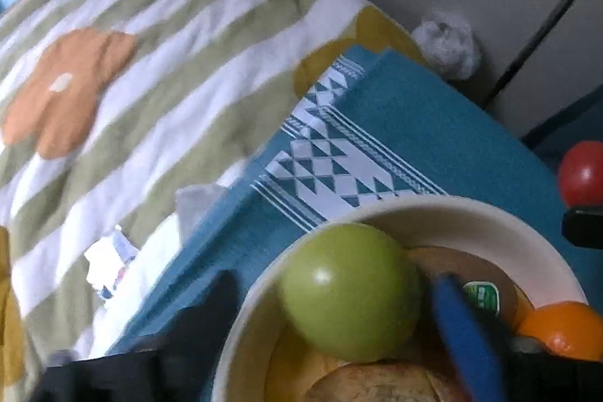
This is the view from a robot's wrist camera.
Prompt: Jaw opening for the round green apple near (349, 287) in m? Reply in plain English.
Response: Around 0.048 m, I'd say.

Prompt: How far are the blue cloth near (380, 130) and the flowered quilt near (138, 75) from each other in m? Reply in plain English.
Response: My estimate is 0.432 m.

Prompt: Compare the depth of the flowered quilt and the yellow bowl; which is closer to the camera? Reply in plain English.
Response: That would be the yellow bowl.

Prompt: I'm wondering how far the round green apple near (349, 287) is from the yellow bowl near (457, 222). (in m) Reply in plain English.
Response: The distance is about 0.080 m.

